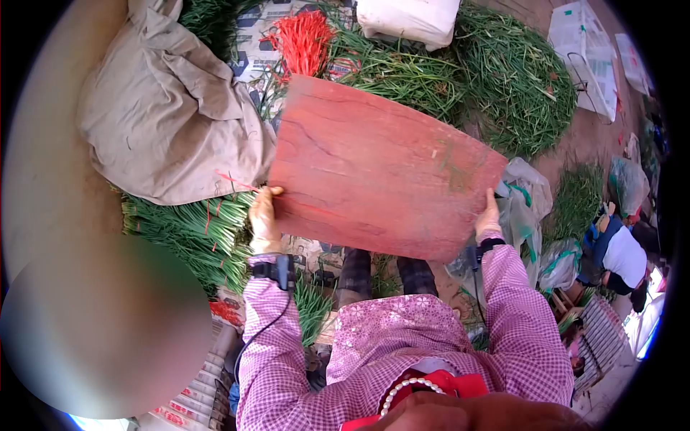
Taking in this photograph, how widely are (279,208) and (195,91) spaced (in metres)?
0.58

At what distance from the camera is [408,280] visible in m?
0.67

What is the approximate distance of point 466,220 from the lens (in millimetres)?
577

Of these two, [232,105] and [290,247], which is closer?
[232,105]

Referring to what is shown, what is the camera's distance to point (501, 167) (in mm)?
493

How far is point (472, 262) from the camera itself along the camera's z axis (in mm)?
482

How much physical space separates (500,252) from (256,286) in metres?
0.53

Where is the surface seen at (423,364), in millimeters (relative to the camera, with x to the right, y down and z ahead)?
(114, 206, 228)

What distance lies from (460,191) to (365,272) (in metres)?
0.38

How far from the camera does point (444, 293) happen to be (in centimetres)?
123.1

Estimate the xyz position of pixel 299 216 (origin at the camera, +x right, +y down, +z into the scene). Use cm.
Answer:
(-9.3, 1.6, 53.8)

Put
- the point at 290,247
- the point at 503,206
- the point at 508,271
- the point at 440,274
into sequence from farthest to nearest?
the point at 440,274
the point at 290,247
the point at 503,206
the point at 508,271

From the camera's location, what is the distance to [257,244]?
0.44 metres

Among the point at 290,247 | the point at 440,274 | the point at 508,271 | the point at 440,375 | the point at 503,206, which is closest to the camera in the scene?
the point at 440,375

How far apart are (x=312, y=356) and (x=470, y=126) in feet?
5.97

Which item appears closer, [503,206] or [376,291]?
[503,206]

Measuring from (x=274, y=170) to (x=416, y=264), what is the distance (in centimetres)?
55.5

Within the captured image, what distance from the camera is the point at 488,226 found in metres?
0.47

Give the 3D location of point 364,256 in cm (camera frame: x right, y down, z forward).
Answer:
(9.4, 16.4, 77.3)

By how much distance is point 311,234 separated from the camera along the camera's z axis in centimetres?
56.9

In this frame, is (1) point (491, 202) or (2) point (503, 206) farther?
(2) point (503, 206)

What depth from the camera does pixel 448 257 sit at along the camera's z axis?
25.43 inches

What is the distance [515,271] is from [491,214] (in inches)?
7.97
